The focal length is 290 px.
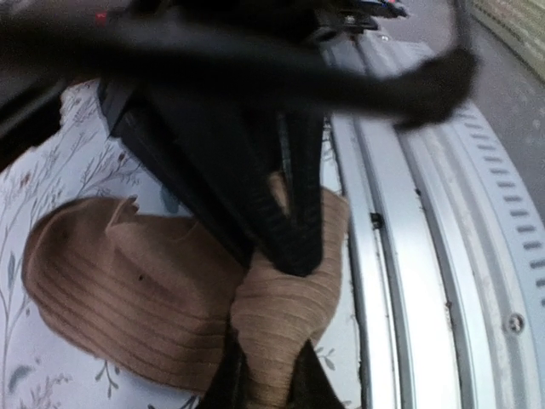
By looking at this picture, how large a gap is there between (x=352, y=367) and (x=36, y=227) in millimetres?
181

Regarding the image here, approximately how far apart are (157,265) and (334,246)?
0.073 m

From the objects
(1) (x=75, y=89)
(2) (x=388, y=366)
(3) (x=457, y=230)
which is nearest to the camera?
(2) (x=388, y=366)

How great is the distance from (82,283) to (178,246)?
0.056 m

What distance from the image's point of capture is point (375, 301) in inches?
4.54

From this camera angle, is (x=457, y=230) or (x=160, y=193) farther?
(x=160, y=193)

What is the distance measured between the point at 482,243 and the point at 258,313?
0.122m

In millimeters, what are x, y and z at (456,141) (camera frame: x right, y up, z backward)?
(125, 39, -165)

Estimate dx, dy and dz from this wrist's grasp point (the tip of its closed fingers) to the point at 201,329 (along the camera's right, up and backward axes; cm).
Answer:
(-2.8, 0.1, -1.2)

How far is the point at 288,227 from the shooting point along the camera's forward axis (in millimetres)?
86

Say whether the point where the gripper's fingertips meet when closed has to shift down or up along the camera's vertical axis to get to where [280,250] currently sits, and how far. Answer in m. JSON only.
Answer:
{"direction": "up", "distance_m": 0.037}

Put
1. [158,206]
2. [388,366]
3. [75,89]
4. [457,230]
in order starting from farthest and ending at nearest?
[75,89] > [158,206] > [457,230] > [388,366]

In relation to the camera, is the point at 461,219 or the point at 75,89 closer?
the point at 461,219

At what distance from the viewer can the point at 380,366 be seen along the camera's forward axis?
0.323 ft

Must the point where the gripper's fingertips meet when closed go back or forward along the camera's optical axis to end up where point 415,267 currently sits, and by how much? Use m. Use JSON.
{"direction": "forward", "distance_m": 0.028}

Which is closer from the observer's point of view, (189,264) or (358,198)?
(189,264)

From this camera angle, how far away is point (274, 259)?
8.9 cm

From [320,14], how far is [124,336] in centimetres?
14.6

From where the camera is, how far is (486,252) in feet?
0.391

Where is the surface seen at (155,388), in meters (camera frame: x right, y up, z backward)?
(-0.048, -0.078, -0.098)

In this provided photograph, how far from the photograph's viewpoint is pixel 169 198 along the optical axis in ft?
0.511

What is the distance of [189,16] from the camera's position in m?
0.066

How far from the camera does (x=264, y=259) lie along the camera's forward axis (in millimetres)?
94

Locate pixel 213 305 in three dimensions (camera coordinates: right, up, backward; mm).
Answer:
(-23, -42, -110)

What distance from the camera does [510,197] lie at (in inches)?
5.36

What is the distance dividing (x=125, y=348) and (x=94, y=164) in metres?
0.133

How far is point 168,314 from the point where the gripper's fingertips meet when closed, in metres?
0.046
